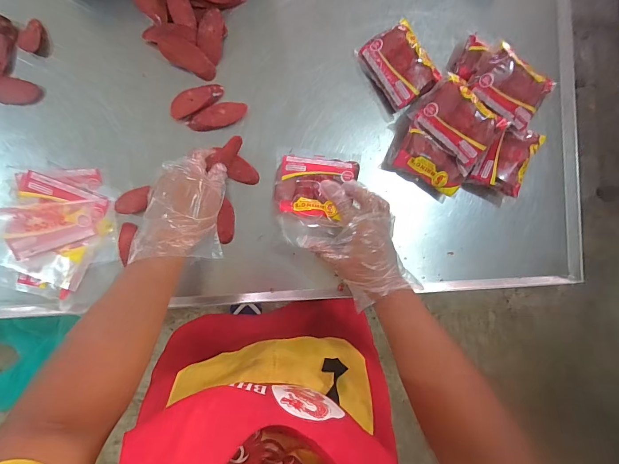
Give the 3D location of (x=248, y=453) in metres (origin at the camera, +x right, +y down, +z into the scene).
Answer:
(-0.056, 0.206, 0.312)

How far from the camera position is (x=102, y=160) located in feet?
1.84

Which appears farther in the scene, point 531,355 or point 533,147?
point 531,355

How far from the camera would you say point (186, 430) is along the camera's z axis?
29.6cm

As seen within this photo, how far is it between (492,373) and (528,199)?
1.16 meters

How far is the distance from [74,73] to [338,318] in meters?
0.68

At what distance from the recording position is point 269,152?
587mm

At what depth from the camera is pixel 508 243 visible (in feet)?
2.13

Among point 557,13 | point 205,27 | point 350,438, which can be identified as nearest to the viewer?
point 350,438

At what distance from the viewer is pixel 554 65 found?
647mm

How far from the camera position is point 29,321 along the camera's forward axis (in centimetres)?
111.6

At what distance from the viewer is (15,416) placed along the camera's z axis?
32.1 cm

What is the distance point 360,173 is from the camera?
1.988 ft

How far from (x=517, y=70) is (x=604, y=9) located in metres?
1.61

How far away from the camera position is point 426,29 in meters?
0.63

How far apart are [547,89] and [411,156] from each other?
0.26 metres

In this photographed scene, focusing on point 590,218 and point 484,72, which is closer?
point 484,72

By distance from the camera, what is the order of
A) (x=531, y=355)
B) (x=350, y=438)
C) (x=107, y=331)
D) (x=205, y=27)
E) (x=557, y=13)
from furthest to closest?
1. (x=531, y=355)
2. (x=557, y=13)
3. (x=205, y=27)
4. (x=107, y=331)
5. (x=350, y=438)

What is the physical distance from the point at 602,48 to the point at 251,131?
1955 millimetres

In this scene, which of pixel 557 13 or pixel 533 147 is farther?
pixel 557 13

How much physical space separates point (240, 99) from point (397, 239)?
1.237 feet

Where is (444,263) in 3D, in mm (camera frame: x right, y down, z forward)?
(252, 58, 625)

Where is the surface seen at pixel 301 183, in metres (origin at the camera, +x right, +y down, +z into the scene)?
(-0.014, -0.083, 0.575)
